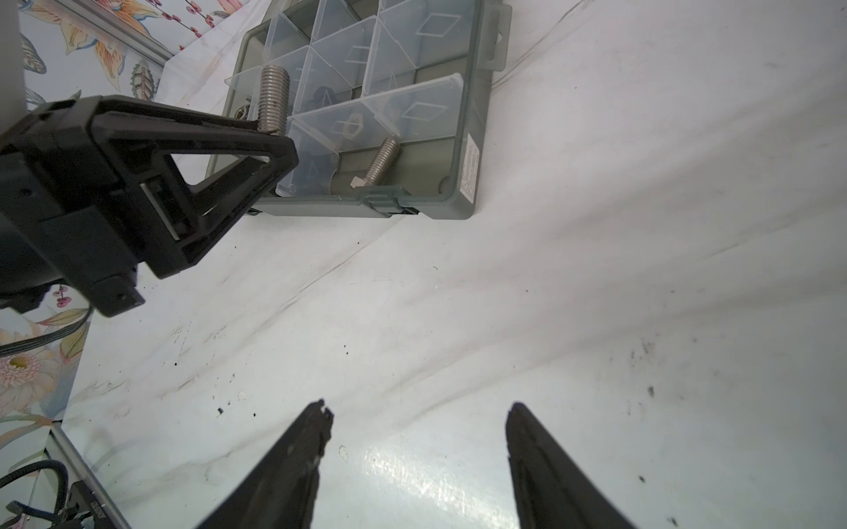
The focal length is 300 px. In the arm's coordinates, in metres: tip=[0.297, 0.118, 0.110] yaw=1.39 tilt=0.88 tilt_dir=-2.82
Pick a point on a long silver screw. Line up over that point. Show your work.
Long silver screw: pixel (274, 98)
Where the gripper would land: (493, 381)
Gap right in the picture ~ -0.088 m
Gap up in the picture ~ 0.150 m
Picture right, in the arm's axes = (cos(yaw), sin(yaw)) = (cos(1.39), sin(1.39)) = (0.180, 0.984)
Picture up, in the arm's axes = (-sin(yaw), cos(yaw)) = (-0.984, 0.180)
Move = gap right * picture right + gap up * picture up = -0.088 * (0.180, 0.984) + 0.150 * (-0.984, 0.180) = (-0.163, -0.060) m
New position = tip + move = (0.297, 0.118) + (-0.163, -0.060) = (0.134, 0.058) m
Distance to move = sqrt((-0.163)**2 + (-0.060)**2) = 0.174 m
Lined up already (within 0.02 m)? 0.174 >= 0.02, so no
